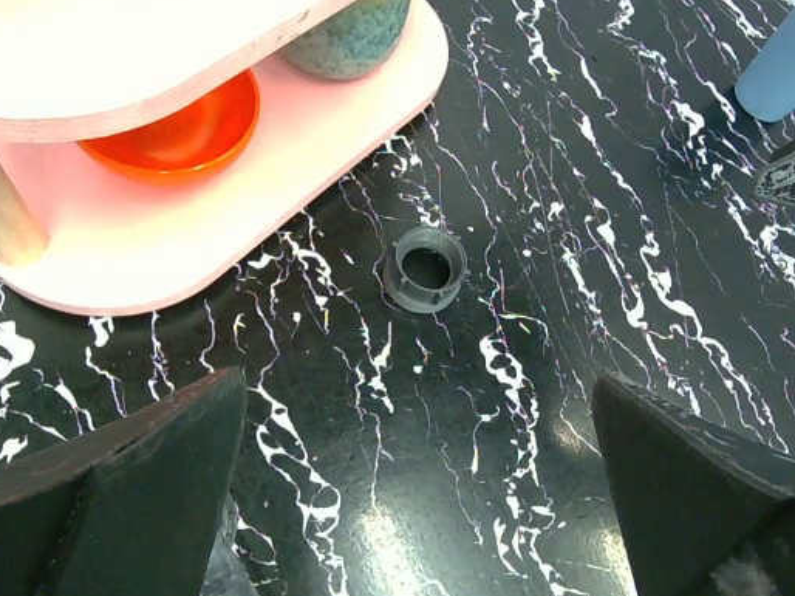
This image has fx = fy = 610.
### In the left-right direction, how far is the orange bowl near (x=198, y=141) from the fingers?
5.6 inches left

